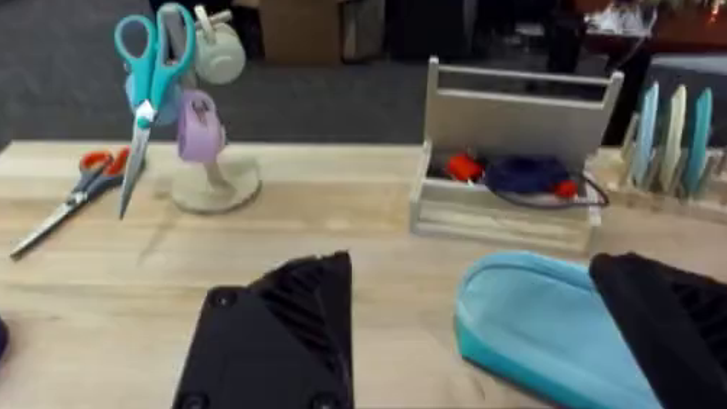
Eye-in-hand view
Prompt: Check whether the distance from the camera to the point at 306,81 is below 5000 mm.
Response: yes

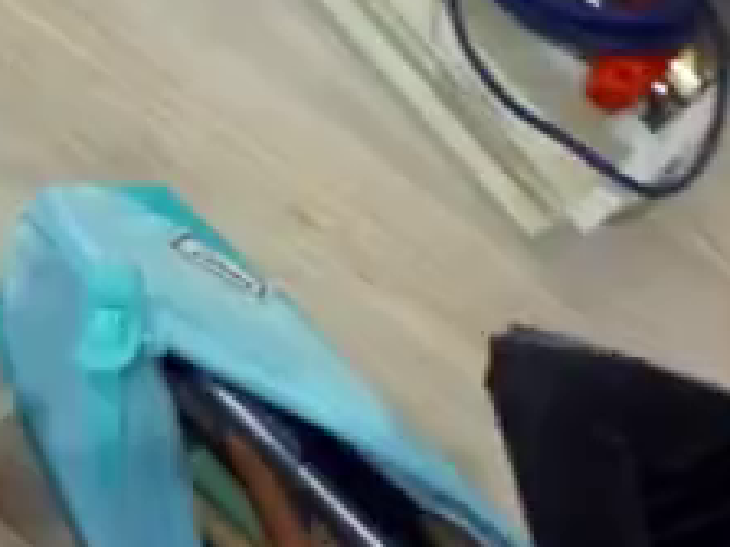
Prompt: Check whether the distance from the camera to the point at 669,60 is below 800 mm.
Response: yes

